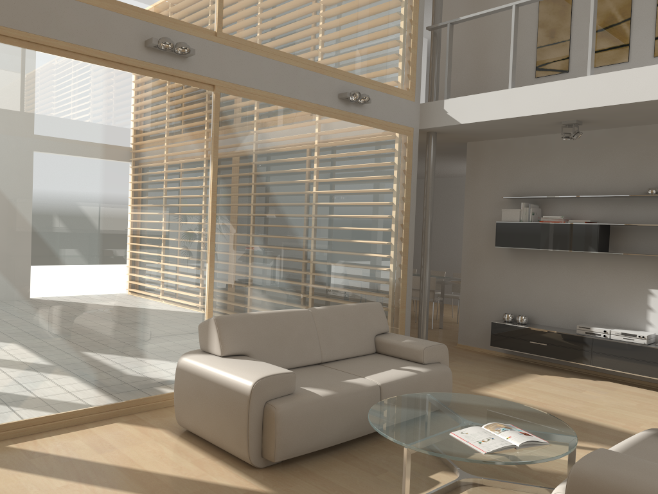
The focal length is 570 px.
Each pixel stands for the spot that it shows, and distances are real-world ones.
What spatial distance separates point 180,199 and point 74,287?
107 cm

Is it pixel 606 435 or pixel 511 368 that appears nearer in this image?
pixel 606 435

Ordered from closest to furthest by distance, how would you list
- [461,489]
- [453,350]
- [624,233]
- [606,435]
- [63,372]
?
1. [461,489]
2. [63,372]
3. [606,435]
4. [624,233]
5. [453,350]

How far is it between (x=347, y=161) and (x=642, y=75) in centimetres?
277

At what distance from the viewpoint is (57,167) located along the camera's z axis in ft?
13.0

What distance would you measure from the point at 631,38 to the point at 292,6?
11.9 feet

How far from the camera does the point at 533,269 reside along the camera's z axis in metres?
6.81

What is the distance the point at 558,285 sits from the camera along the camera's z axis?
21.6 feet

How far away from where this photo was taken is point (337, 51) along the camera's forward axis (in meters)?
5.71

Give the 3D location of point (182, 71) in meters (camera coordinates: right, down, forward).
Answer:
(-1.17, -1.40, 4.55)

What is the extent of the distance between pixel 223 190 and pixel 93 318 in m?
1.48

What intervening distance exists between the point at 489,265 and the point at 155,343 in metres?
4.39

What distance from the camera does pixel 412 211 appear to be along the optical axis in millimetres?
6677

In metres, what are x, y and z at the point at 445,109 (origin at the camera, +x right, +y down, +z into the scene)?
(1.31, -1.55, 6.42)

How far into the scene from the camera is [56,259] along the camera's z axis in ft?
13.1

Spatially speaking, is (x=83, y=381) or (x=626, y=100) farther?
(x=626, y=100)

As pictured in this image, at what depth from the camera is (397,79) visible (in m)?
6.37

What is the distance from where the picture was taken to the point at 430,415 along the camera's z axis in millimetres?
3490

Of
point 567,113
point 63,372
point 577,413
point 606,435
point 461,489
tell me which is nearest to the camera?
point 461,489

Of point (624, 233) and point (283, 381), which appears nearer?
point (283, 381)

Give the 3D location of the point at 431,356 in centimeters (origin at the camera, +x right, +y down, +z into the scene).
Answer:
(84, 89, 464)

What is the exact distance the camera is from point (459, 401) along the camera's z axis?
3.80 metres

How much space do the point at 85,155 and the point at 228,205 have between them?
4.09 feet
